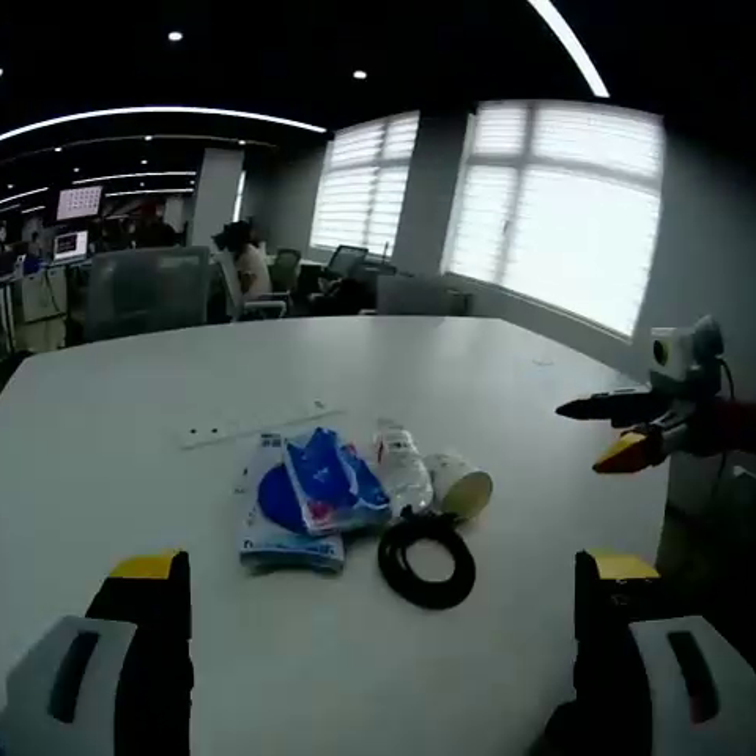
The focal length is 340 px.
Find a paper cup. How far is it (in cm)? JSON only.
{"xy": [463, 489], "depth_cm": 38.8}
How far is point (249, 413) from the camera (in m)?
0.52
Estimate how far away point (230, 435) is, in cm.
45.9
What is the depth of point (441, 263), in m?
2.94
